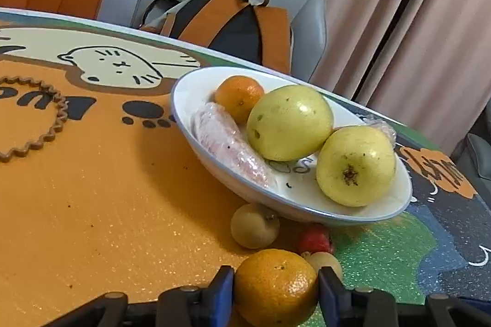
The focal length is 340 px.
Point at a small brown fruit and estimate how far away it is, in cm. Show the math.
Location: (254, 223)
Edge pixels: (230, 226), (279, 226)
Span in the image = 279 - 230 = 49 px
True span ≈ 2.8 cm
Depth = focal length * true span / span in the image = 340 * 2.8 / 49 = 19.4 cm
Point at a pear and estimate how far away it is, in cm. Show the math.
Location: (356, 161)
Edge pixels: (318, 160), (395, 172)
Span in the image = sqrt((395 - 318)^2 + (172 - 160)^2) = 78 px
True span ≈ 5.6 cm
Depth = focal length * true span / span in the image = 340 * 5.6 / 78 = 24.4 cm
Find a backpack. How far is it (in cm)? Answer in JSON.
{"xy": [224, 22], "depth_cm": 66.6}
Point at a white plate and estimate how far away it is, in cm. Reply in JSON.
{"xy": [188, 89], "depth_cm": 25.3}
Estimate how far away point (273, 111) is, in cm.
23.5
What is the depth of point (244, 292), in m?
0.13
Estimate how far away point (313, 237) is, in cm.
19.9
